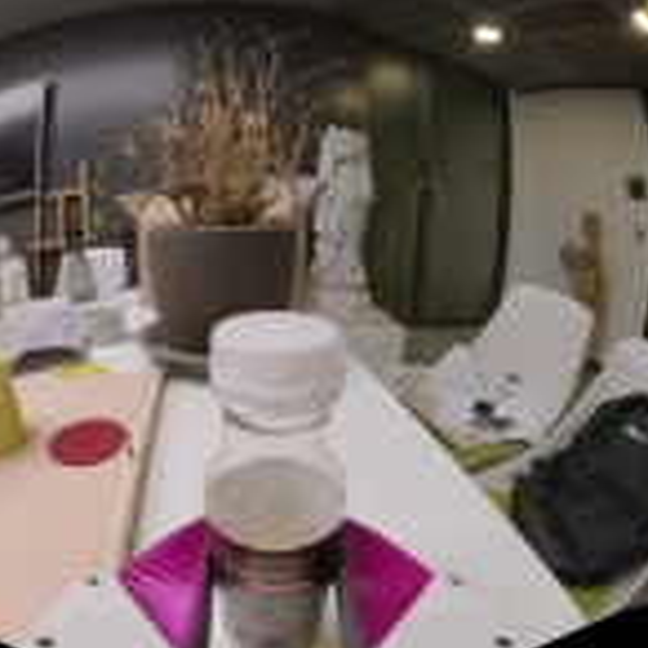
Q: Estimate the camera's range to the plant arrangement seen at 219,170. Reply in plain English.
A: From where the picture was taken, the plant arrangement seen at 219,170 is about 55.9 cm away.
Q: What's the additional depth of the white statue seen at 343,215 compared with pixel 246,623? Reply in plain English.
A: Seen from the camera, the white statue seen at 343,215 lies further off than pixel 246,623 by about 218.6 cm.
Q: For the log: distance between the dark red coaster seen at 86,441 and pixel 246,623? Reply in plain English.
A: The distance of the dark red coaster seen at 86,441 from pixel 246,623 is about 30.9 cm.
Q: Is the light wooden table seen at 2,521 less than 44 cm away from where the picture was taken?
A: yep
Q: How far into the scene is the dark red coaster seen at 86,441, counting from the camera? Reply in plain English.
A: The camera is separated from the dark red coaster seen at 86,441 by 33.2 cm.
Q: which of pixel 99,339 and pixel 241,601 does the camera see from farther away
Reply in plain English.
A: Of pixel 99,339 and pixel 241,601, the one farther from the camera is pixel 99,339.
Q: Pick the nearer of pixel 82,210 and pixel 561,126. Reply in plain English.
A: Depth-wise, of pixel 82,210 and pixel 561,126, the nearer is pixel 82,210.
